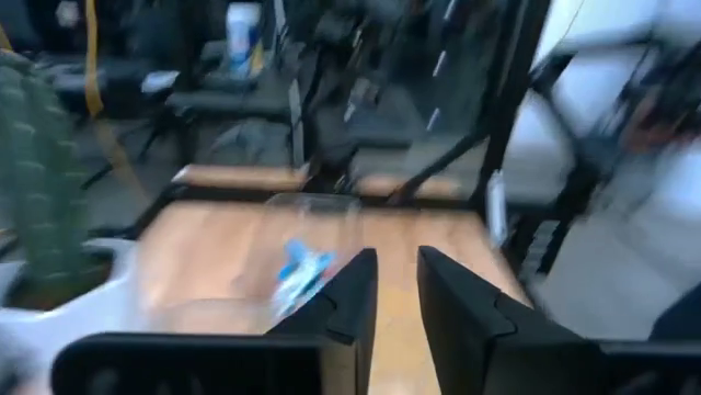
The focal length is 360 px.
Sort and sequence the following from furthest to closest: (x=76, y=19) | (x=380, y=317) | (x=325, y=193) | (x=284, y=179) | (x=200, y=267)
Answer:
(x=76, y=19) > (x=284, y=179) > (x=325, y=193) > (x=200, y=267) > (x=380, y=317)

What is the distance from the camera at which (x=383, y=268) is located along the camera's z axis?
2.189 ft

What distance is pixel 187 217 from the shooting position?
75.6 cm

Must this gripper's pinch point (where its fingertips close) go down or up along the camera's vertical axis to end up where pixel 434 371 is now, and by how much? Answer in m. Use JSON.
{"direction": "down", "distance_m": 0.218}

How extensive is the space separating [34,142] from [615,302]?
85.21 inches

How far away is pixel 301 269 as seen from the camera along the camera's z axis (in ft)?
1.906

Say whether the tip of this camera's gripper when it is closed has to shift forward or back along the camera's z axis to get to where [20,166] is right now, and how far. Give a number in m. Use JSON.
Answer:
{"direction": "forward", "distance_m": 0.217}

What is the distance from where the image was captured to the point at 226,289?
0.593 metres

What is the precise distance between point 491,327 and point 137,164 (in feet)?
10.592

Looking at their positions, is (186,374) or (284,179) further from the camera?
(284,179)

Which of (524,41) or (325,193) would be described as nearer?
(524,41)

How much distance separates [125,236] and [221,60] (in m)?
0.738

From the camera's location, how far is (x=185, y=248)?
2.207 feet

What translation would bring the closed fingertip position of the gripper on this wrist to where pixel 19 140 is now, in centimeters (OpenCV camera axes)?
(-31.6, -7.4, 21.1)

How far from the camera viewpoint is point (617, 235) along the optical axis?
7.326ft

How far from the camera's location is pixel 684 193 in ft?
8.367

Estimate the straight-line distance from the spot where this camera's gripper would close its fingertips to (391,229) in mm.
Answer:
671

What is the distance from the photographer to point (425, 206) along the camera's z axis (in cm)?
85.6

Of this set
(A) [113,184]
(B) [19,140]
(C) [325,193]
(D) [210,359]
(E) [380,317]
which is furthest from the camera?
(A) [113,184]

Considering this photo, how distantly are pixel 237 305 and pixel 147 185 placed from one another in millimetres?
2341

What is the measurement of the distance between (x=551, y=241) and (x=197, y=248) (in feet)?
2.737

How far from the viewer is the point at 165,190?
80.7cm

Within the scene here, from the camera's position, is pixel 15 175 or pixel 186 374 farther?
pixel 15 175

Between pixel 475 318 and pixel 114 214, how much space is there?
2.590 metres

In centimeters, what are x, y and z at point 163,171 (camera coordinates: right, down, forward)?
(-145.5, -22.5, 269.8)

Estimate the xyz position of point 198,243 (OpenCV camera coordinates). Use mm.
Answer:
(-303, 82, 691)

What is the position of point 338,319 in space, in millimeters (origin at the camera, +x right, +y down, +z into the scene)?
(-3, 21, 62)
